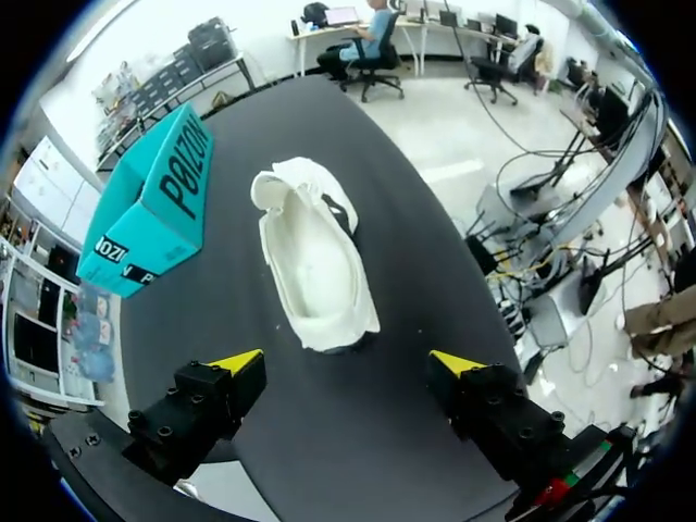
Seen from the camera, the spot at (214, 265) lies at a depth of 33.0 cm.
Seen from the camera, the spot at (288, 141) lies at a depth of 43.0 cm.
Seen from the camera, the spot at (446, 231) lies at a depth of 30.2 cm.
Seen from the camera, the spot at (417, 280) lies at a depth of 28.1 cm.
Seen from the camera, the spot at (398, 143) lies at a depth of 146.3 cm.
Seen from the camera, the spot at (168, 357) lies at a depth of 27.8 cm.
